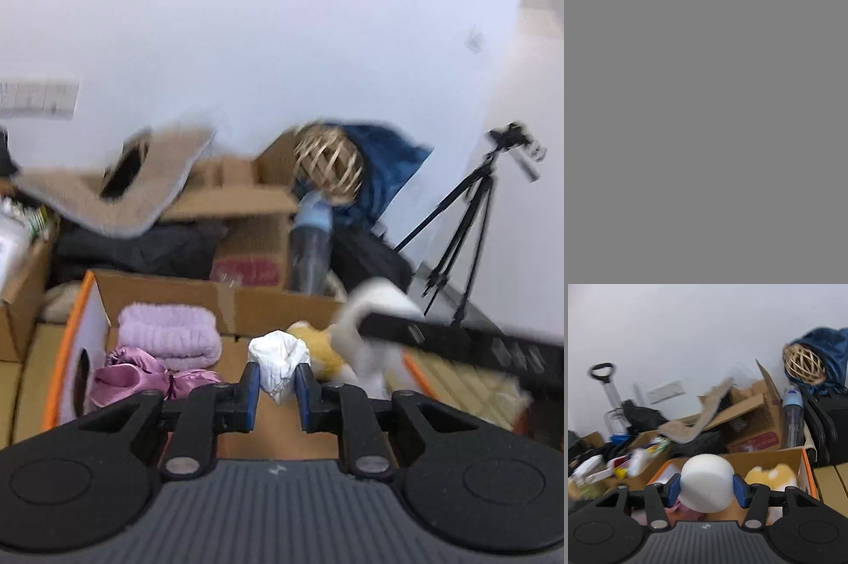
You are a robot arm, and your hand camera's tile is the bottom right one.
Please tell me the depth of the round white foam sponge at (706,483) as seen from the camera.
12.5 cm or so.
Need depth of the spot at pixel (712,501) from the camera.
The camera is 12.9 cm from the spot at pixel (712,501).
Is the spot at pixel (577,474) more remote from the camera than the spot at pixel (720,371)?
no
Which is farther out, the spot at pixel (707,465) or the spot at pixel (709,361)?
the spot at pixel (709,361)
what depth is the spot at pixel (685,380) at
89.8 cm from the camera.
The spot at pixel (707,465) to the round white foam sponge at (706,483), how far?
Roughly 1.5 cm.
